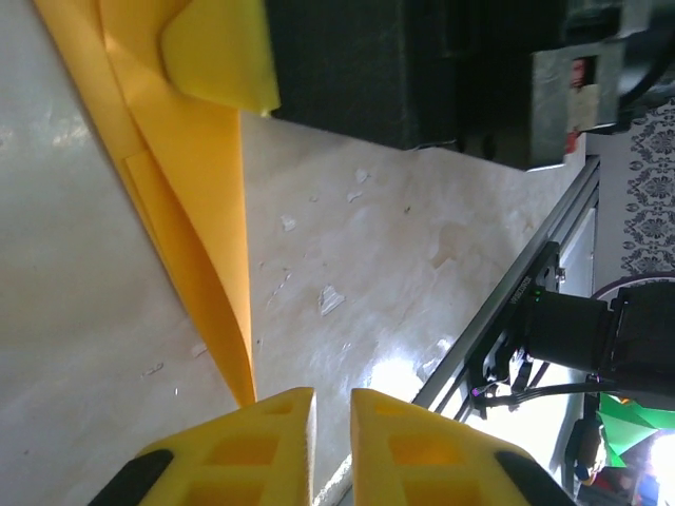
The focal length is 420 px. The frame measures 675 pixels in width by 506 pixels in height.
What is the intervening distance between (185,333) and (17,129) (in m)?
0.071

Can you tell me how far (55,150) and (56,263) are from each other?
2.8cm

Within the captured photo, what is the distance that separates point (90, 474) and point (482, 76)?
0.148m

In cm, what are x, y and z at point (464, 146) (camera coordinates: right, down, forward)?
(3.5, -2.9, 10.9)

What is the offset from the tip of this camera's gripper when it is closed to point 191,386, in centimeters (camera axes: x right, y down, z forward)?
(-4.7, 0.9, 4.3)

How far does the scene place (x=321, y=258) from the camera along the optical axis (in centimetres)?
17.6

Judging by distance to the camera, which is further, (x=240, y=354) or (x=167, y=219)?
(x=240, y=354)

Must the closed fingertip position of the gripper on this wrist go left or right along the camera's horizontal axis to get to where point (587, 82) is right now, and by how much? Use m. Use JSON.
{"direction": "right", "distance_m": 0.052}

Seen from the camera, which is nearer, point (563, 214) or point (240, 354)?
point (240, 354)

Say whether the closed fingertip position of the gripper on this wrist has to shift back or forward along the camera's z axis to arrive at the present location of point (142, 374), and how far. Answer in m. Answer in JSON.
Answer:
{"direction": "forward", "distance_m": 0.030}

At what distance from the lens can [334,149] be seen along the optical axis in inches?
6.80

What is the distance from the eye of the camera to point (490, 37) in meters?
0.091

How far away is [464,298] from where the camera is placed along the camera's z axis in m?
0.290

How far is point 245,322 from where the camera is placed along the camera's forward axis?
0.481ft

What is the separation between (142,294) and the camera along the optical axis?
121mm

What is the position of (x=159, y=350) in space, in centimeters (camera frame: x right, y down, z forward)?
(-5.3, 2.9, 12.7)

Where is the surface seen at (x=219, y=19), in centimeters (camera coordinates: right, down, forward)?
(-2.5, -5.4, 9.3)

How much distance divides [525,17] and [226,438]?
97 mm

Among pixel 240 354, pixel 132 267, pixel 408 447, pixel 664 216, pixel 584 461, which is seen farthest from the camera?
pixel 584 461

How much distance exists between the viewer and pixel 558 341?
0.338 meters

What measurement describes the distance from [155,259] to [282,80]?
6.4 cm

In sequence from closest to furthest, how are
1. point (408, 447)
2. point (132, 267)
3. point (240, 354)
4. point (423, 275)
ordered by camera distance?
1. point (408, 447)
2. point (132, 267)
3. point (240, 354)
4. point (423, 275)

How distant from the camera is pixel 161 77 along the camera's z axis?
112mm

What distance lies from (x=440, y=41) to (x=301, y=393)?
8.4 cm

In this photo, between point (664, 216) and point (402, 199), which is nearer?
point (402, 199)

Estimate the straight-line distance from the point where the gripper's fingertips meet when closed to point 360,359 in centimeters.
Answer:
11.5

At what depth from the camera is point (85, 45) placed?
3.93 inches
